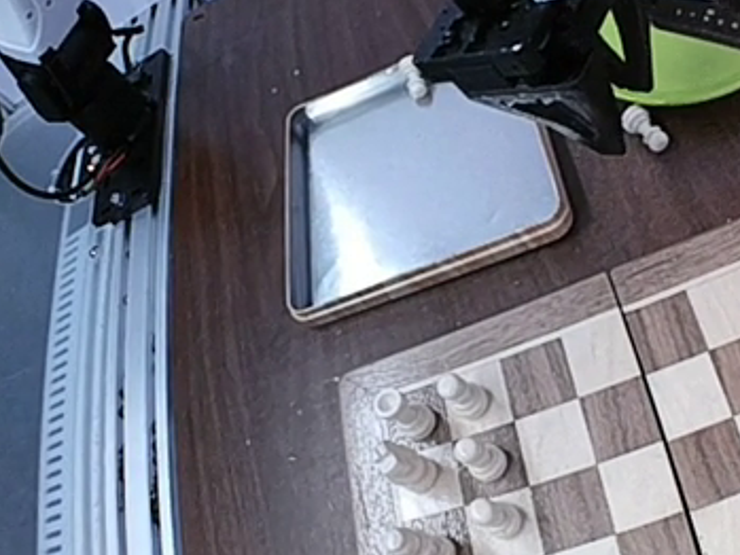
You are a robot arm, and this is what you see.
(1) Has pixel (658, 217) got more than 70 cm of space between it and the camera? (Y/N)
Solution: N
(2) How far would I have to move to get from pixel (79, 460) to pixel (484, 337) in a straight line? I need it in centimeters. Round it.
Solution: 30 cm
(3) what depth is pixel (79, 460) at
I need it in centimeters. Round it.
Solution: 46 cm
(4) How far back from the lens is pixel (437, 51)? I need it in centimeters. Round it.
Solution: 28 cm
